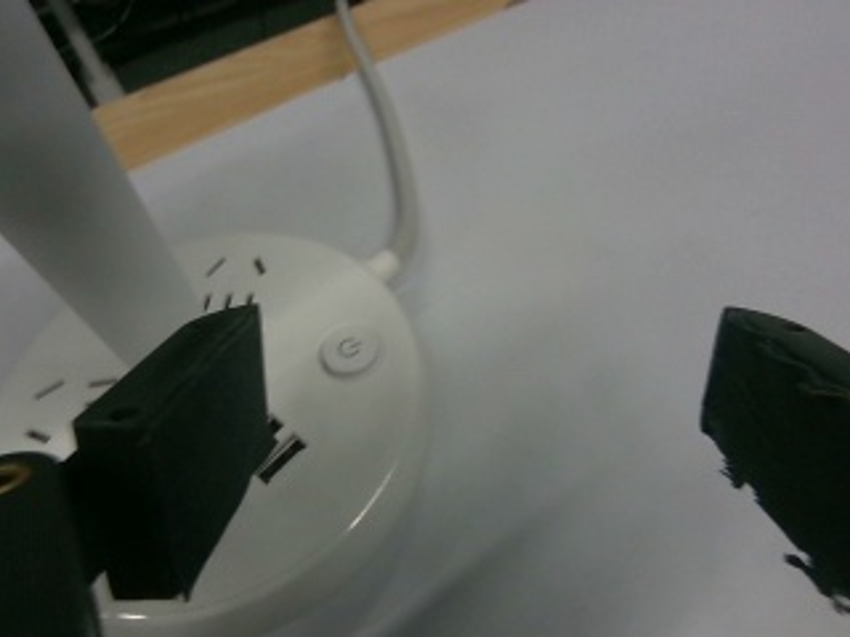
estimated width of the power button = 0.015 meters
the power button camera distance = 0.155 meters
